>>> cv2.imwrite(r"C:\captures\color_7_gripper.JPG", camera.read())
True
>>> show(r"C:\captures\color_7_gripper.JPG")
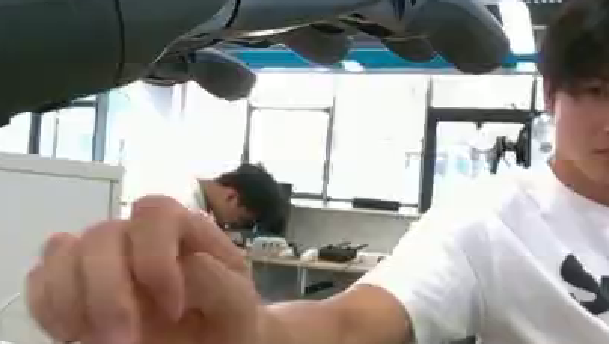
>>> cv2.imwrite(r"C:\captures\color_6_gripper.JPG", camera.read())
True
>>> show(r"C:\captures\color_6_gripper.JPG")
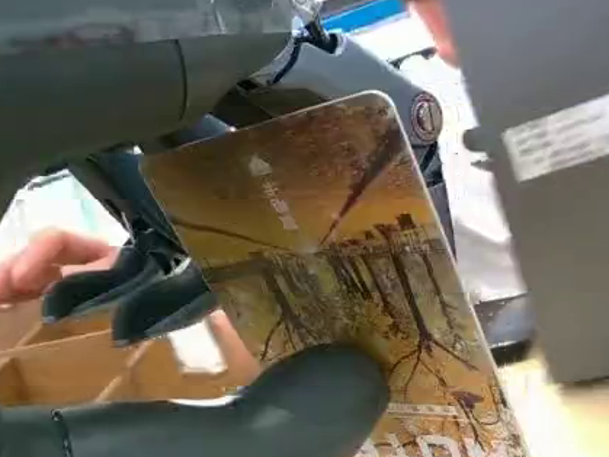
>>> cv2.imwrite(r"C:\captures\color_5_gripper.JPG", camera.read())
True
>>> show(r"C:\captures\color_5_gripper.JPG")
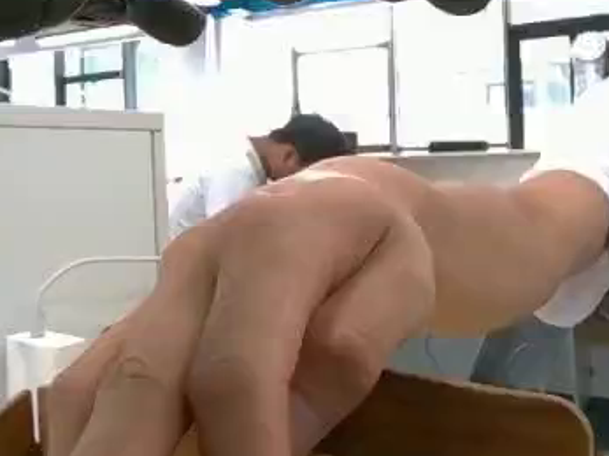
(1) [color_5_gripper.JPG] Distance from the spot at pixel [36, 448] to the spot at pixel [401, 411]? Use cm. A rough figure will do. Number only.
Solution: 15
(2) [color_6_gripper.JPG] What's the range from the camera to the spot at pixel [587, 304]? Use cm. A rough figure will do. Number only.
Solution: 34
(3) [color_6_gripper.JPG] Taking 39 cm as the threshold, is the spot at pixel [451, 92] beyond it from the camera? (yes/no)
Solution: Yes.
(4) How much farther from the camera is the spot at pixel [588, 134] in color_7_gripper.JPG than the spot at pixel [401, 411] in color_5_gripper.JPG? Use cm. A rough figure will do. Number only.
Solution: 53
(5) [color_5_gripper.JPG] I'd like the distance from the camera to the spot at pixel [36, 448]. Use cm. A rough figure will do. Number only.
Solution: 29
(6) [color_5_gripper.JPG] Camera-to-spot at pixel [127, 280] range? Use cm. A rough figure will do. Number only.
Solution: 59
